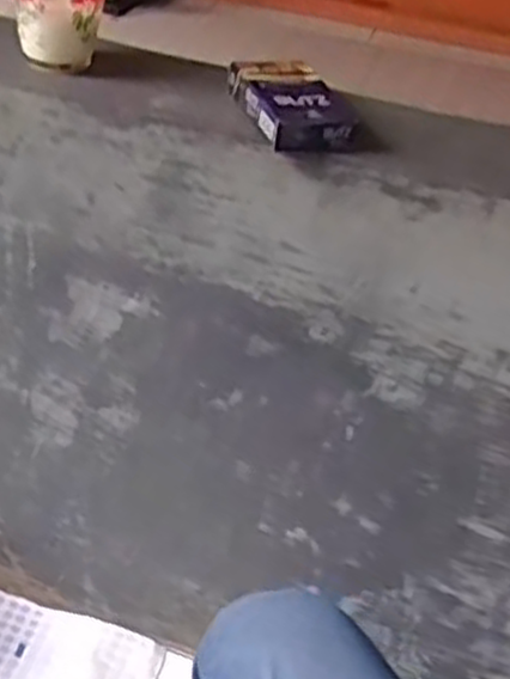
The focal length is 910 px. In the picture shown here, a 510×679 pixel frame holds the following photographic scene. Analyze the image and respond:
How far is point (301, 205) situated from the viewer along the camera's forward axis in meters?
0.57

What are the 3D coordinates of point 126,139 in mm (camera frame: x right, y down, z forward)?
(-82, -128, 579)

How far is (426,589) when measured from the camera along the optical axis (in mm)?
719

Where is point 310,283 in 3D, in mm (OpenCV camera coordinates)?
(36, -36, 598)

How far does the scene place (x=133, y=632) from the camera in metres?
0.84

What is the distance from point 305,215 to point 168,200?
0.09m

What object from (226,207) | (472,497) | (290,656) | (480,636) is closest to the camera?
(290,656)

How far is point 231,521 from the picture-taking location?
741mm

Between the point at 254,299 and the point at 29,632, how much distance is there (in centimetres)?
42.7

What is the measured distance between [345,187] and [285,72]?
9.0cm

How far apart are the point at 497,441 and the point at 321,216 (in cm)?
19.6

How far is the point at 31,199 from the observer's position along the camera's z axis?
62.3cm

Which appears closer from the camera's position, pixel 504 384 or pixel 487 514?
pixel 504 384

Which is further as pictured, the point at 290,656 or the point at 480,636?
the point at 480,636

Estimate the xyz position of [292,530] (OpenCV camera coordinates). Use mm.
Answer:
(30, 152, 726)

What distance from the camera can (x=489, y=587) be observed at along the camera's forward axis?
0.70 metres

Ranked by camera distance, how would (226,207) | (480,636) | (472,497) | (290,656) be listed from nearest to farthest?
(290,656) < (226,207) < (472,497) < (480,636)

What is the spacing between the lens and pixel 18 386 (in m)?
0.72

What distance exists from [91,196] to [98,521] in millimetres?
312

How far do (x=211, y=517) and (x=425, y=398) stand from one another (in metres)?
0.22

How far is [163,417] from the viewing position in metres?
0.70

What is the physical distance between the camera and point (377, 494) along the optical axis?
681mm

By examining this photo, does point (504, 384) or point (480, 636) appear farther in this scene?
point (480, 636)
